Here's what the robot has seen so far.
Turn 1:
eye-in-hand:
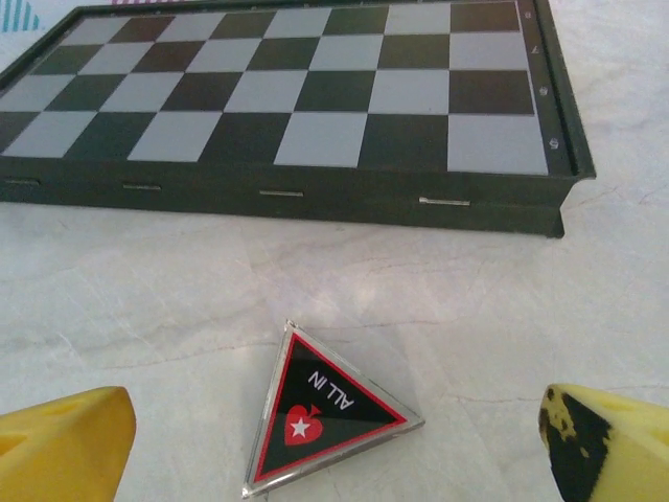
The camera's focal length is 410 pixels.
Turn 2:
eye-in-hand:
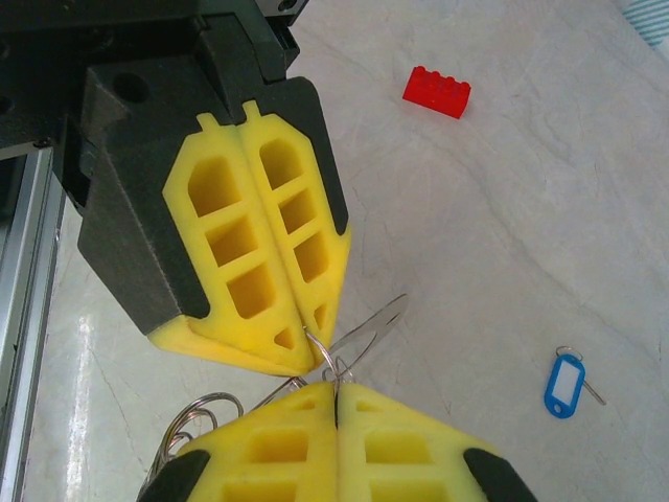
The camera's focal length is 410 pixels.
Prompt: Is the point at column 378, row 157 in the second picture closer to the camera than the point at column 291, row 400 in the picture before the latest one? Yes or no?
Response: no

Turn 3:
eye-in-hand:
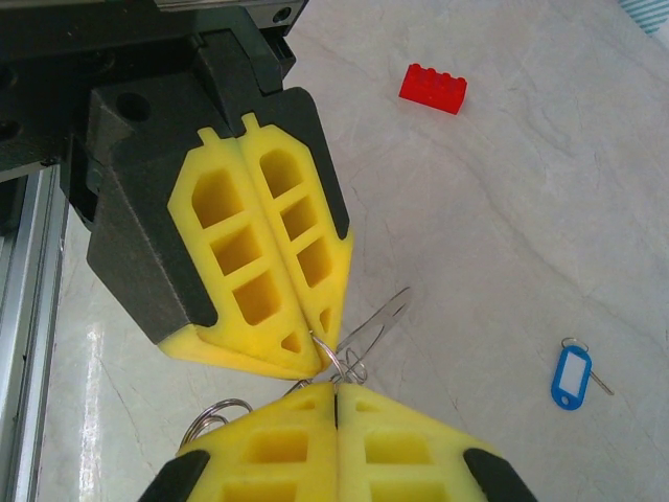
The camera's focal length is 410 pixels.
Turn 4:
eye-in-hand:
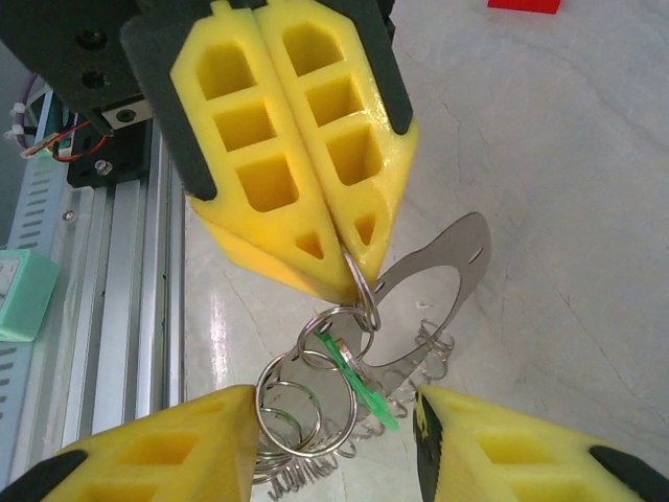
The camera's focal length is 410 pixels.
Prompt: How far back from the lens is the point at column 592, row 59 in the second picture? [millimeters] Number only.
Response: 524

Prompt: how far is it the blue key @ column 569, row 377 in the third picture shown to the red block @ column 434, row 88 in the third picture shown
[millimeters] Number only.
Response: 291

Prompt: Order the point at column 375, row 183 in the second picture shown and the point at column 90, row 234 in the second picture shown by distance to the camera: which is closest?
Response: point at column 90, row 234 in the second picture shown

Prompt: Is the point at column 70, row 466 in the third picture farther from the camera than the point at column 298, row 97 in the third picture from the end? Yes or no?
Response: yes

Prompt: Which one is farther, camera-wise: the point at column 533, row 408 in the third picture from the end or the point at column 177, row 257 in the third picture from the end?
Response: point at column 533, row 408 in the third picture from the end

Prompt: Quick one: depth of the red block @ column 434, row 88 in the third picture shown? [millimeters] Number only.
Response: 415

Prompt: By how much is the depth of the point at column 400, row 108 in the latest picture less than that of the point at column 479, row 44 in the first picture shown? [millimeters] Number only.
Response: 147

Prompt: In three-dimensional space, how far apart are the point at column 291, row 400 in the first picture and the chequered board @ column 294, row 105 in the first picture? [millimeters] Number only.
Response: 150

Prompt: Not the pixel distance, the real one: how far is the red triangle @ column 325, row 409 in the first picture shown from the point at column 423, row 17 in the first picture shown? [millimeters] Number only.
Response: 243

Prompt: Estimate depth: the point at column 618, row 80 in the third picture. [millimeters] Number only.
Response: 497

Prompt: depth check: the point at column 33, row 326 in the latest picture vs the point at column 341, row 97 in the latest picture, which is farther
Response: point at column 33, row 326 in the latest picture

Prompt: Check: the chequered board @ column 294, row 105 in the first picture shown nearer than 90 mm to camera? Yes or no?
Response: no

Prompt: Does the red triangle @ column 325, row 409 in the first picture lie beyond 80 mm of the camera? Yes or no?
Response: yes

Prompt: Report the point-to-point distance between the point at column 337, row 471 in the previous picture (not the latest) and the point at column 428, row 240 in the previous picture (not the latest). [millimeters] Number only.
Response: 297

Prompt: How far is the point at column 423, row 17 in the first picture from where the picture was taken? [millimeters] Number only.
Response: 262

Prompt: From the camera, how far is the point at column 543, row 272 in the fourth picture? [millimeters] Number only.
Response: 273

